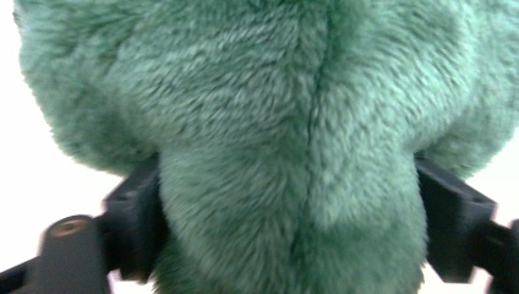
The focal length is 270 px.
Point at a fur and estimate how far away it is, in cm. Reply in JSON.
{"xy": [276, 123], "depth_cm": 6.9}
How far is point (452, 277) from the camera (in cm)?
7.2
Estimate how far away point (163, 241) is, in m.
0.079
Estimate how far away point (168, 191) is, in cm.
7.5
